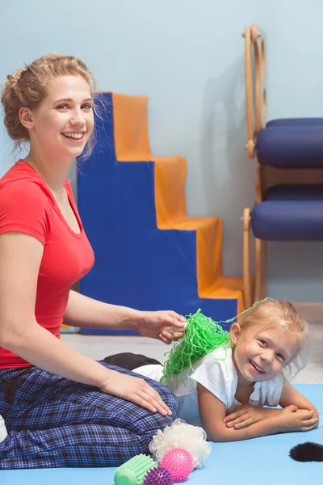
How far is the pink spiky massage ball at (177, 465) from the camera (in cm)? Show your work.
Edges: (168, 450), (188, 477)
Actual span ~ 7.1 cm
Span in the image = sqrt((188 - 168)**2 + (477 - 450)**2) = 34 px
Focal length ~ 1170 px
Depth = focal length * actual span / span in the image = 1170 * 7.1 / 34 = 244.3 cm
